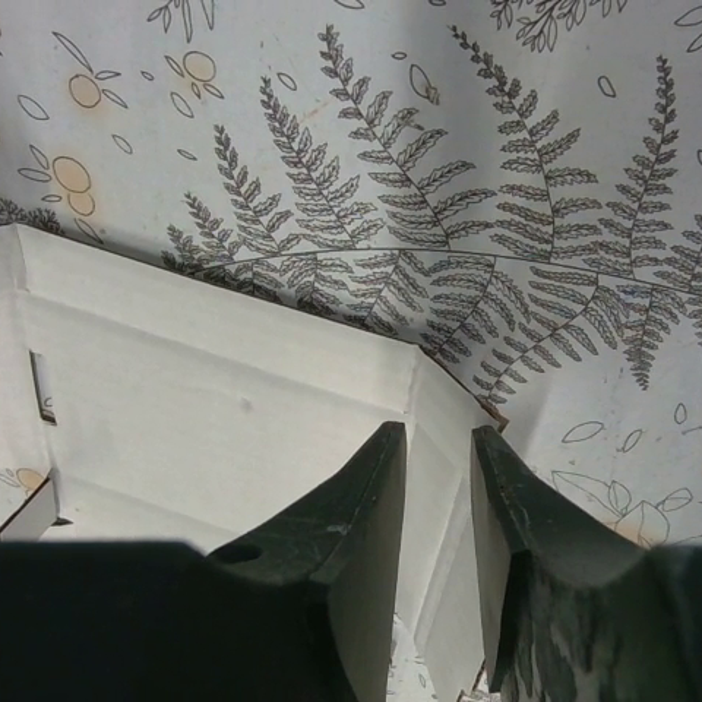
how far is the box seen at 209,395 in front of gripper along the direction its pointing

Approx. 0.036 m.

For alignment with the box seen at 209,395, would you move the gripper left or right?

Easy: left.

